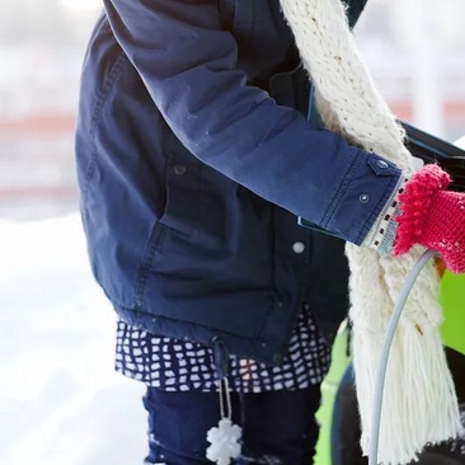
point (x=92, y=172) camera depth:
7.0 ft.
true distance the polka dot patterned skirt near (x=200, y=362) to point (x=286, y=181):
1.5 ft.
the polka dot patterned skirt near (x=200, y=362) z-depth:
7.1 ft.
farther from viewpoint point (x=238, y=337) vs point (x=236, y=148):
Point (x=238, y=337).
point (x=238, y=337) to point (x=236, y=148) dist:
1.4 ft.
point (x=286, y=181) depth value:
6.0 ft.
